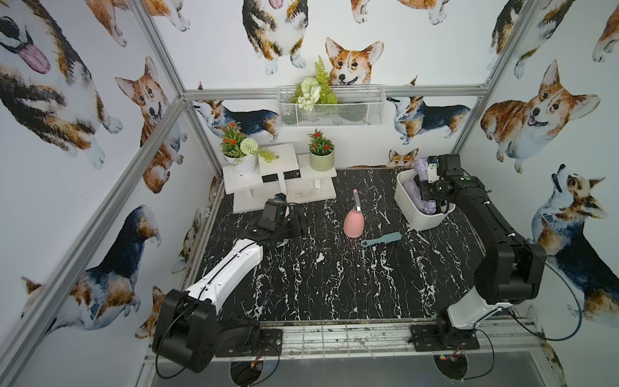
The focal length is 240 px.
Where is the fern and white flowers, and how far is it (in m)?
(312, 91), 0.805 m
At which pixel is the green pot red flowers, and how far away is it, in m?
(321, 150), 0.926 m
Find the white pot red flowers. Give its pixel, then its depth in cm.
(242, 153), 89.8 cm
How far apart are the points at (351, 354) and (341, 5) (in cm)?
108.4
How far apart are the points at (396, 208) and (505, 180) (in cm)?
44.3
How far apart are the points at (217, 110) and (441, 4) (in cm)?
89.5
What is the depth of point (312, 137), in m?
0.930
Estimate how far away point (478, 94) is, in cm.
96.0
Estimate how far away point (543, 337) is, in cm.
74.9
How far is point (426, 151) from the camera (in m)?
1.223
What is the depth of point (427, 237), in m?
0.993
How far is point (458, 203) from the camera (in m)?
0.615
